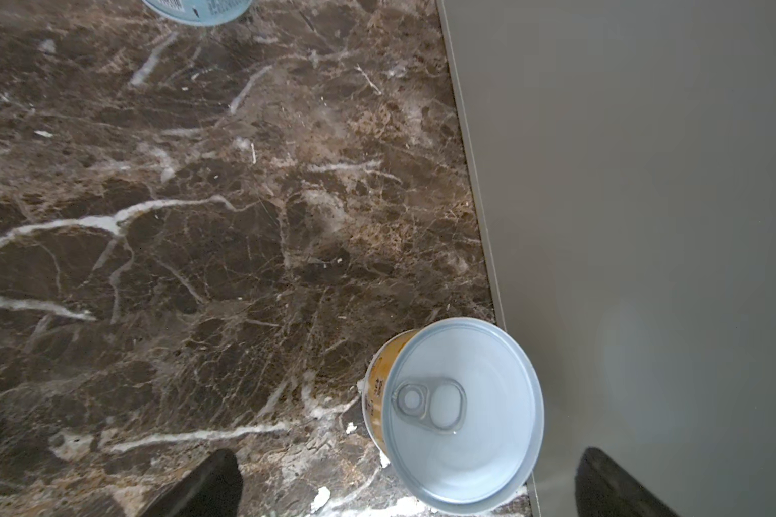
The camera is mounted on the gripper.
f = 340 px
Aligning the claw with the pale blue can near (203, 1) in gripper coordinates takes 11.7 centimeters left and 13.5 centimeters up.
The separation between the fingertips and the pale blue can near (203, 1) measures 25.9 centimeters.
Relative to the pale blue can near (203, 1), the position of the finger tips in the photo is lower.
